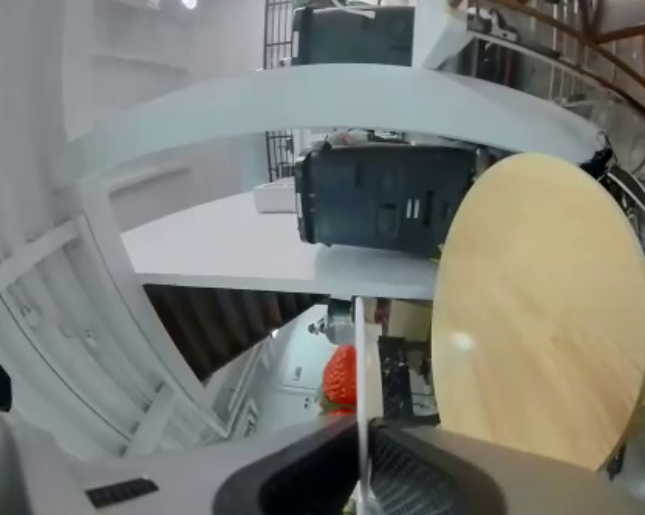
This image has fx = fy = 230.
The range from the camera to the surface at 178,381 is 1.7 meters.
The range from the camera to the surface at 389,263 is 1.3 meters.
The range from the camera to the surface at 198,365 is 2.0 meters.
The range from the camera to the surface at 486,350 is 0.3 meters.
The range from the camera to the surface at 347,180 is 1.1 meters.
